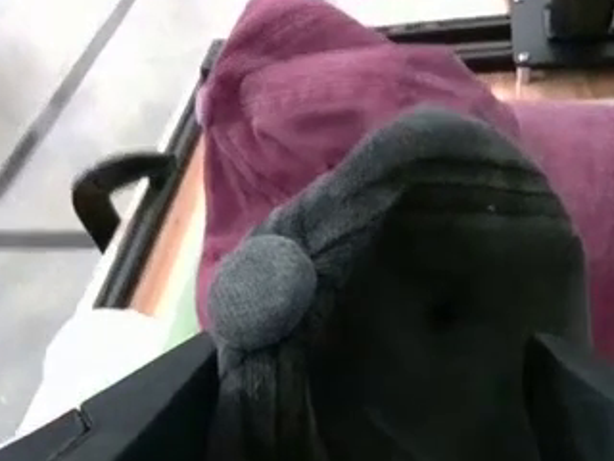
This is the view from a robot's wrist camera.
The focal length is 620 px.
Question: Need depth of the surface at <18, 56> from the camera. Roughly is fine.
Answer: 280 centimetres

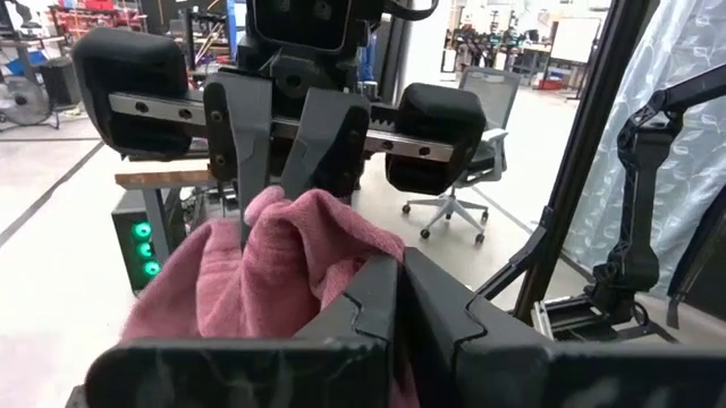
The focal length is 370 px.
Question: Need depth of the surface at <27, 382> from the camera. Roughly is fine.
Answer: 145 centimetres

